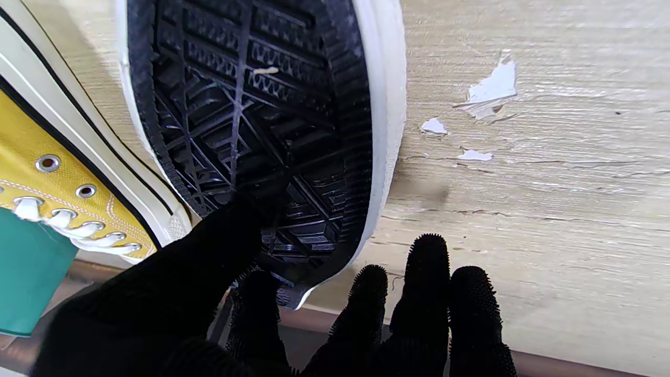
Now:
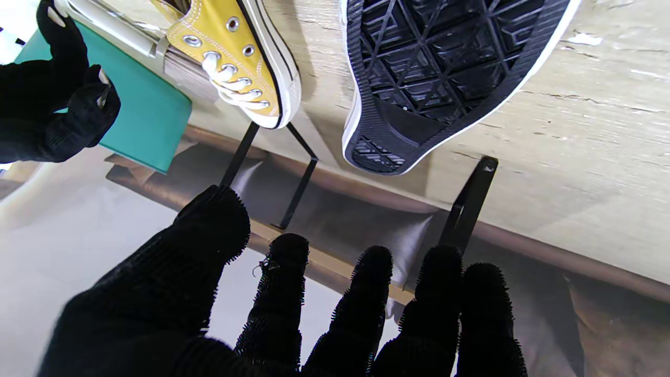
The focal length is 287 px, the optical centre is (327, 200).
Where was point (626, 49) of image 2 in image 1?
[521, 162]
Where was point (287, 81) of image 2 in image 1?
[163, 218]
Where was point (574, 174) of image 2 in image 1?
[507, 283]
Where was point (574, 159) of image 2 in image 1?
[502, 270]
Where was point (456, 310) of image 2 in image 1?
on the gripper
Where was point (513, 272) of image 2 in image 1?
out of view
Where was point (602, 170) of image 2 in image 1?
[533, 277]
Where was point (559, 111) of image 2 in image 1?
[471, 226]
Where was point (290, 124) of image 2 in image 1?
hidden
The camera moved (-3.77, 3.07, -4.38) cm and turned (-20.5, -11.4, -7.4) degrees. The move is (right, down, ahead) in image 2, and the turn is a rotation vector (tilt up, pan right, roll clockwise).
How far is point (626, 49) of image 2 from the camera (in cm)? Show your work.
In image 1: (521, 162)
Lens distortion: too large to triangulate
Estimated depth ~ 13.1 cm
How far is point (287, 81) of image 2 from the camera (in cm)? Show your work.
In image 1: (163, 218)
Lens distortion: small
Corrected for the turn = (163, 218) rotated by (20.5, 11.4, 7.4) degrees = (231, 98)
Parallax in x = 231 - 287 = -56 px
Pixels from centre = 231 - 327 = -96 px
Depth = (focal length * move right - pixels from centre * move ahead) / parallax = (287 * (-3.77) - (-96) * (-4.38)) / (-56) = (-1081.99 - 420.48) / (-56) = -1502.47 / (-56) = 26.8 cm
